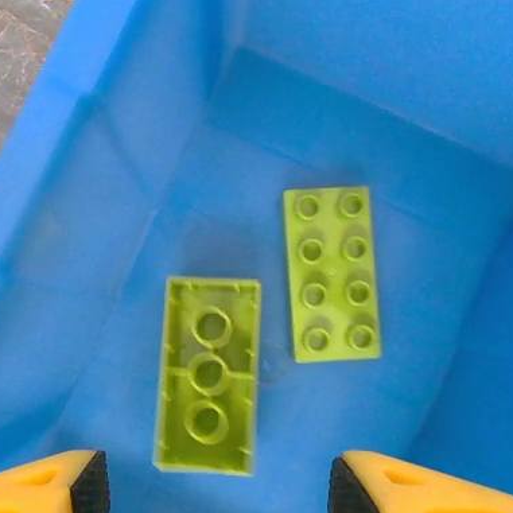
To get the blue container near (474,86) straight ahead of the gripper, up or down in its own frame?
up

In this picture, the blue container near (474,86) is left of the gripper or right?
right

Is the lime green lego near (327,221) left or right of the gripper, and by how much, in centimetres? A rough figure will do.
4 cm right

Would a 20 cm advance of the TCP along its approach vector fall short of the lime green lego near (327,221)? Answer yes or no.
no

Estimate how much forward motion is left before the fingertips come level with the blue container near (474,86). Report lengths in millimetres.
about 115 mm

